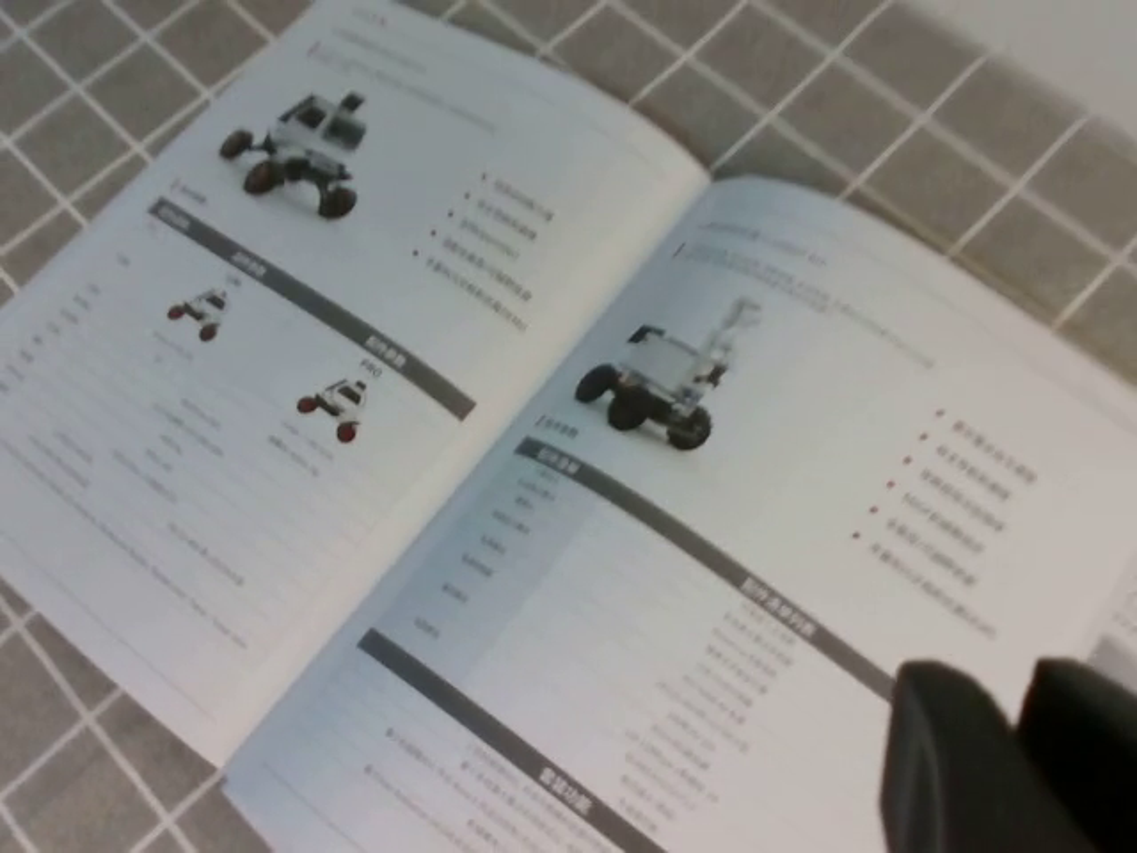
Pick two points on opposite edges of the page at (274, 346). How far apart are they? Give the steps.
Physical size ≈ 29.7 cm
Endpoints: (47, 615), (520, 56)
Size in the image = √((520 - 47)² + (615 - 56)²) = 732 px
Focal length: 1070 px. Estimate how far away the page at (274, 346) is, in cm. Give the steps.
Distance = focal length · physical size / size in the image = 1070 · 29.7 / 732 = 43.4 cm
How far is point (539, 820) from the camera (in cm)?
33.1
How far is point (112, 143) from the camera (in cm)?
47.9
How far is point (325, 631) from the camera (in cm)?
38.0
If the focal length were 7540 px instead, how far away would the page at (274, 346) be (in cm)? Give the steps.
Distance = focal length · physical size / size in the image = 7540 · 29.7 / 732 = 305.9 cm
